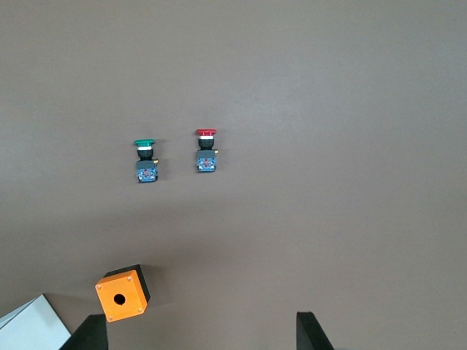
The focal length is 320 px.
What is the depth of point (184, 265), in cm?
65.2
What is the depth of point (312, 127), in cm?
60.7
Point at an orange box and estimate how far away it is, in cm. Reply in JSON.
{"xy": [123, 294], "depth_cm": 59.5}
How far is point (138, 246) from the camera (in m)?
0.65
